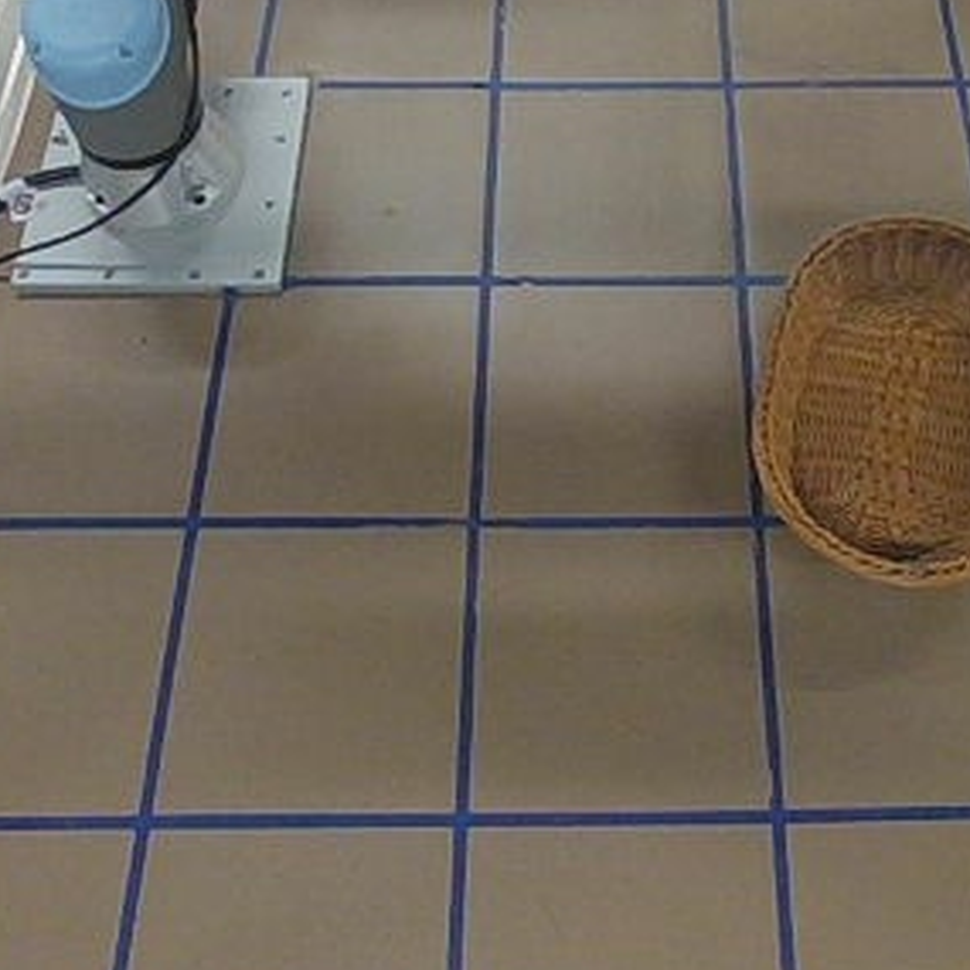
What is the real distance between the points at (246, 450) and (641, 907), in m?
0.498
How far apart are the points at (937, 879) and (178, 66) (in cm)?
89.4
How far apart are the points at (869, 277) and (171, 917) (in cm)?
77.3
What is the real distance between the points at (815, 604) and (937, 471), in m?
0.157
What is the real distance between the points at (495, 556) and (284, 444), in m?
0.215
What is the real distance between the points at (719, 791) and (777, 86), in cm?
70.2
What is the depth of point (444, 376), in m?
1.132
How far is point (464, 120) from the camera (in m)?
1.274
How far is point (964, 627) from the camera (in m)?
1.015
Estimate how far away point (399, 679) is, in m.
1.000
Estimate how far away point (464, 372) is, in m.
1.133
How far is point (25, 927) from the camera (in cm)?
91.1
